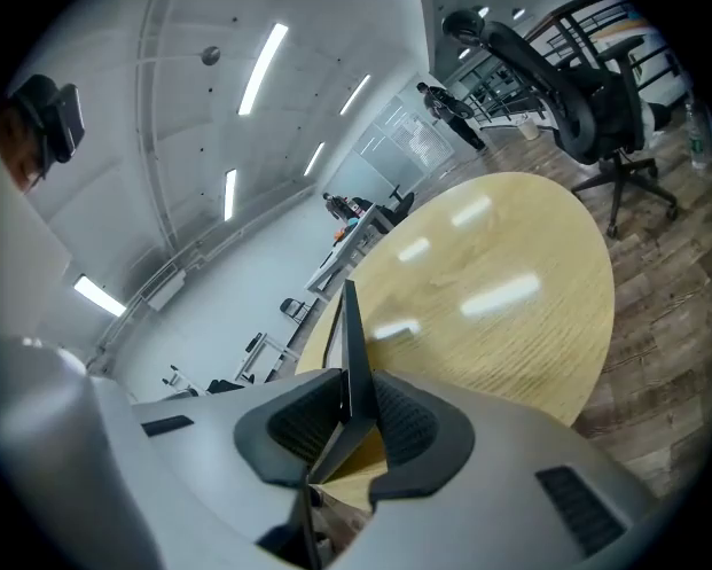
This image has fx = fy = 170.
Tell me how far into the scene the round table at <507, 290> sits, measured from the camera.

Maybe 0.122 meters.

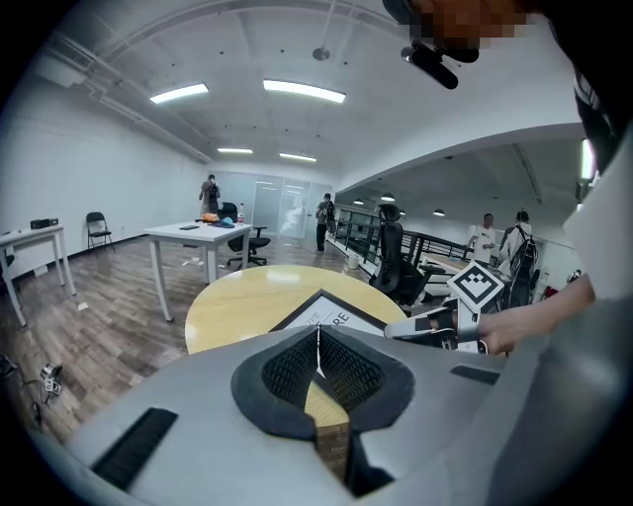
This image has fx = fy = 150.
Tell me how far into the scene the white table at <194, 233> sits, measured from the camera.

Maybe 0.793 meters.

